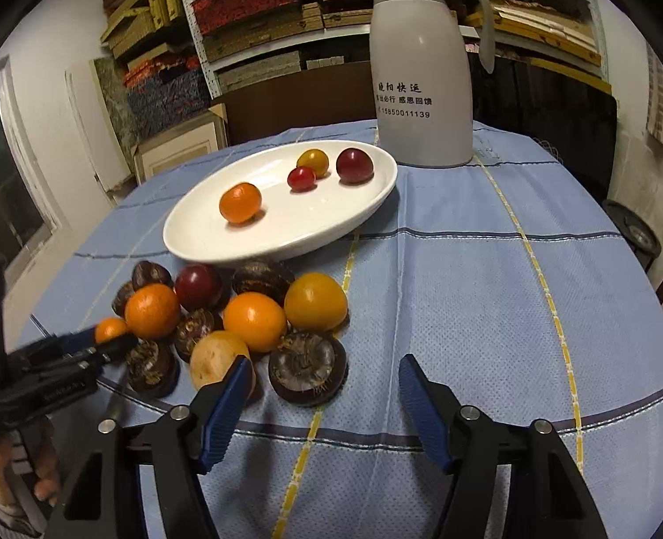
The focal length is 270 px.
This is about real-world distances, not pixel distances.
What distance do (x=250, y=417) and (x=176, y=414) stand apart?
0.07 m

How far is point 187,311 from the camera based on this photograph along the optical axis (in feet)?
0.66

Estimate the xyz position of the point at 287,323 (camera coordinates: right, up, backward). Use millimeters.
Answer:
(-27, -34, -165)

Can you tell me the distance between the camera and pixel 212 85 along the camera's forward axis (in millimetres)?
967

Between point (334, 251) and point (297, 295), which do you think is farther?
point (334, 251)

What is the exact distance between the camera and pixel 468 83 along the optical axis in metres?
0.26

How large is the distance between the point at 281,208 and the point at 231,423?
234 mm

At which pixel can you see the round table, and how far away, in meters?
[479,275], 0.178 meters

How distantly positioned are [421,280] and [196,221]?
0.843 ft

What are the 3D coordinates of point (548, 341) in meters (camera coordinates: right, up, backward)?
(0.138, -0.042, -0.127)

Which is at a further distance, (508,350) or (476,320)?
(476,320)

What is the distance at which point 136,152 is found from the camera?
112.0cm

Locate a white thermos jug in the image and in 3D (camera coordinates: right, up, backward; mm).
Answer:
(421, 78), at (105, 226, -247)

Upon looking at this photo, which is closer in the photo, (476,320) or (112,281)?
(476,320)

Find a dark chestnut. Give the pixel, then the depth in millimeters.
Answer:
(307, 369), 129 millimeters

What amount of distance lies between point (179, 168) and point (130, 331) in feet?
1.89

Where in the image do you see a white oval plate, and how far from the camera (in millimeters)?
[201,236], 270 millimeters

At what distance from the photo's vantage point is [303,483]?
10.0 centimetres

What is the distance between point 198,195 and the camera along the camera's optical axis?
31.7 cm

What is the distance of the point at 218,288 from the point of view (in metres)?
0.19

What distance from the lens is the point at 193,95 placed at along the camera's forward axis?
1.04m
